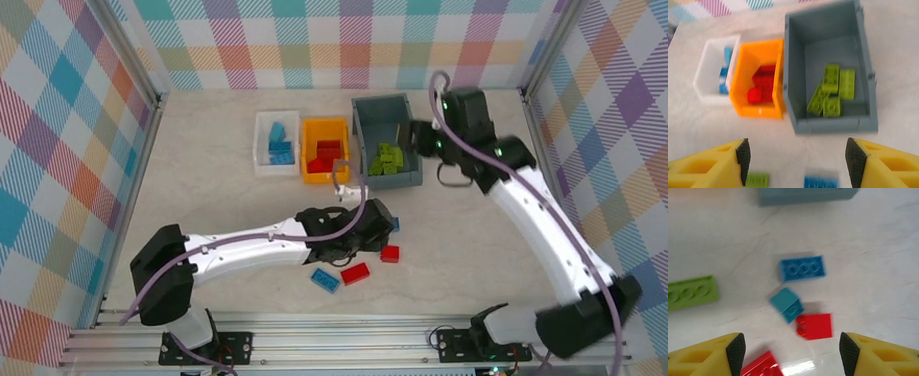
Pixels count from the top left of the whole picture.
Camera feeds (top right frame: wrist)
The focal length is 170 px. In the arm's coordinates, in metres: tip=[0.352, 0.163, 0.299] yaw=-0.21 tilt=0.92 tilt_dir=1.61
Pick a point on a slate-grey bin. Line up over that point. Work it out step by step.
Slate-grey bin: pixel (794, 64)
Where the gripper would land: (842, 156)
Gap right in the picture ~ -0.070 m
Gap up in the picture ~ 0.177 m
Picture right, in the arm's axes = (cos(yaw), sin(yaw)) = (cos(-0.21), sin(-0.21)) = (0.978, -0.208)
Picture up, in the arm's axes = (-sin(yaw), cos(yaw)) = (0.208, 0.978)
Move = gap right * picture right + gap up * picture up = -0.070 * (0.978, -0.208) + 0.177 * (0.208, 0.978) = (-0.032, 0.188) m
Goal = tip + move = (0.352, 0.163) + (-0.032, 0.188) = (0.320, 0.351) m
Length of the move = sqrt((-0.032)**2 + 0.188**2) = 0.191 m
Lined up before the move (within 0.02 m)? 0.191 >= 0.02, so no
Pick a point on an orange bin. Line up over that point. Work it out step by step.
Orange bin: pixel (739, 86)
Where the gripper would land: (842, 156)
Gap right in the picture ~ -0.218 m
Gap up in the picture ~ 0.158 m
Picture right, in the arm's axes = (cos(yaw), sin(yaw)) = (cos(-0.21), sin(-0.21)) = (0.978, -0.208)
Picture up, in the arm's axes = (-sin(yaw), cos(yaw)) = (0.208, 0.978)
Move = gap right * picture right + gap up * picture up = -0.218 * (0.978, -0.208) + 0.158 * (0.208, 0.978) = (-0.180, 0.200) m
Goal = tip + move = (0.352, 0.163) + (-0.180, 0.200) = (0.172, 0.363) m
Length of the move = sqrt((-0.180)**2 + 0.200**2) = 0.269 m
Lined up before the move (within 0.02 m)? 0.269 >= 0.02, so no
